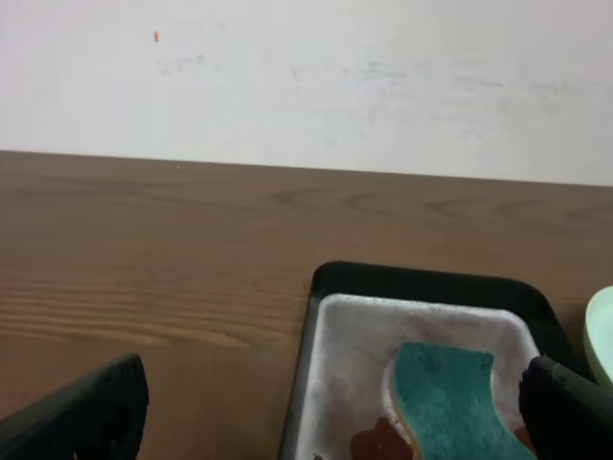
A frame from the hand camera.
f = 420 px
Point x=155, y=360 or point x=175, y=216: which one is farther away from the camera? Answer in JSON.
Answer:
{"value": "point x=175, y=216"}
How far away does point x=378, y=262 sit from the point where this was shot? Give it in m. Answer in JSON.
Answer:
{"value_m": 0.422}
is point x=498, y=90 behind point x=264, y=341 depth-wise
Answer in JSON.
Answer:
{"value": true}
